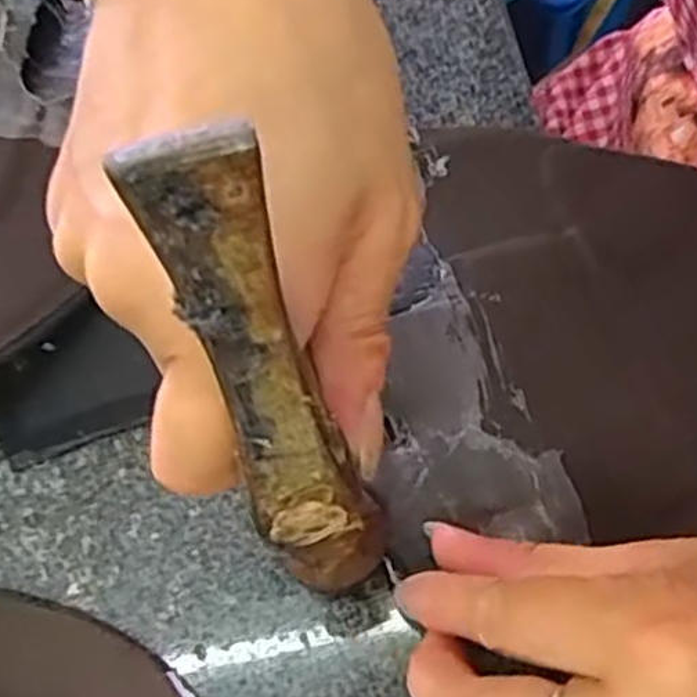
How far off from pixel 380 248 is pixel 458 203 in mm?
104

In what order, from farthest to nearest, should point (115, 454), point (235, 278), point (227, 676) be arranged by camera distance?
point (115, 454), point (227, 676), point (235, 278)

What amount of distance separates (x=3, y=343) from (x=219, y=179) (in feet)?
0.500

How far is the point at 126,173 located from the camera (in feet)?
0.449

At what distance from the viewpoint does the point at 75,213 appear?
0.191 metres

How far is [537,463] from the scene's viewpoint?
25.1 cm

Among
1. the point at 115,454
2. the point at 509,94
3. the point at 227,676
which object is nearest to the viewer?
the point at 227,676

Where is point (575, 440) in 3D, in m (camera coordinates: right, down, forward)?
(0.065, 0.026, 0.253)

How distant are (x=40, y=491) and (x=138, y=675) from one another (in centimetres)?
6.5

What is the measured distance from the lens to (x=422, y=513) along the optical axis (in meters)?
0.249

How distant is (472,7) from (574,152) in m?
0.077

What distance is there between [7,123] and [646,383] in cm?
21.5

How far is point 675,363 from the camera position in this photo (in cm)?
26.6

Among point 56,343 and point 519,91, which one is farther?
point 519,91

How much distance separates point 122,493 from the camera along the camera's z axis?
0.267 m

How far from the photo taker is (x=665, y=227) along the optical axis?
28.9 centimetres

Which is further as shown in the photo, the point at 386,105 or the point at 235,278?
the point at 386,105

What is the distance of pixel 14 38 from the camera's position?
317 mm

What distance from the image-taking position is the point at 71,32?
328 mm

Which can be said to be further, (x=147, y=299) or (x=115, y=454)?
(x=115, y=454)

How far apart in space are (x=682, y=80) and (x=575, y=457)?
17.3cm

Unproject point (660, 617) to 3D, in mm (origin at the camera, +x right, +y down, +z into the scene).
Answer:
(63, 54, 174)

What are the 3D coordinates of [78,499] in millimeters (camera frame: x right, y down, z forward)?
(-78, 44, 268)
